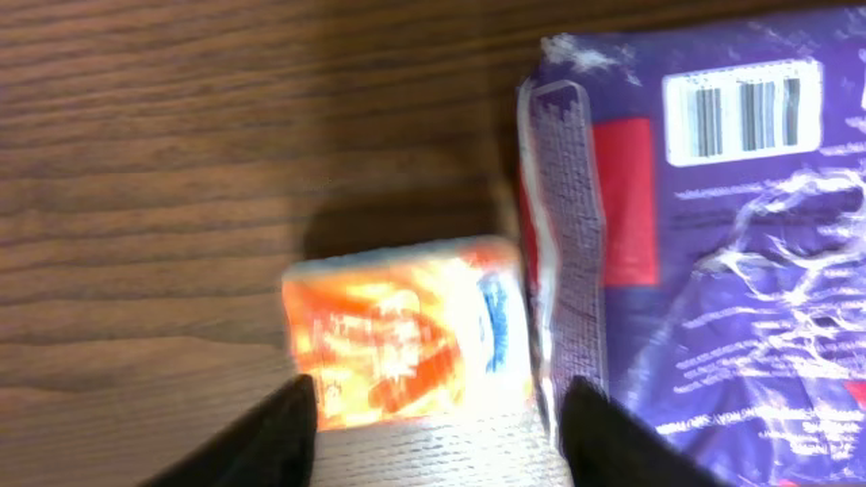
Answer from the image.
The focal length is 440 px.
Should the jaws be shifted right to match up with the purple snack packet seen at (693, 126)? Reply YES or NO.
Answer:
YES
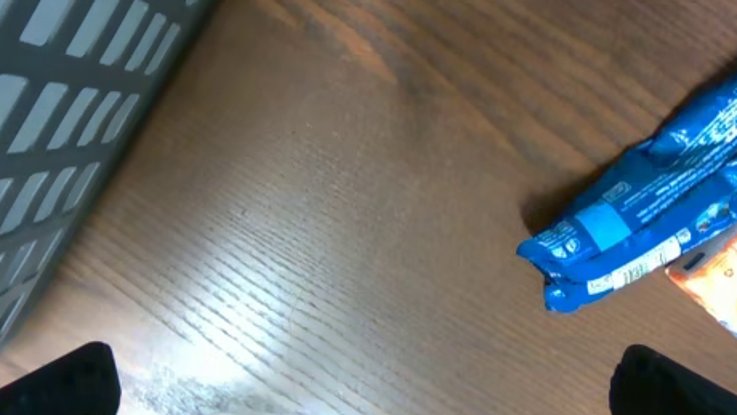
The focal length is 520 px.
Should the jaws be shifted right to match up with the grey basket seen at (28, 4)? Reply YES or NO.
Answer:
NO
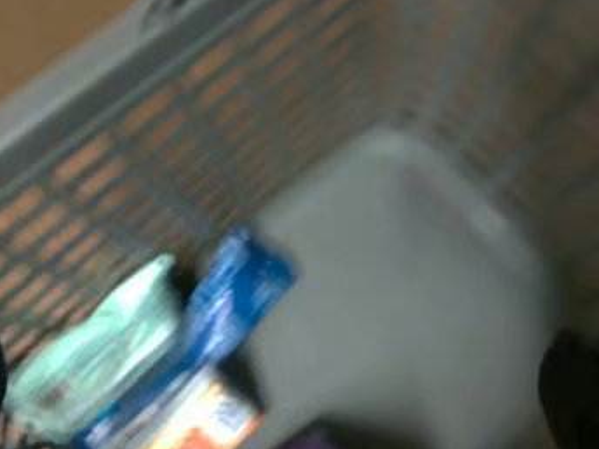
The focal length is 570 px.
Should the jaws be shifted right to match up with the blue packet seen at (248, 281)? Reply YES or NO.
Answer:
NO
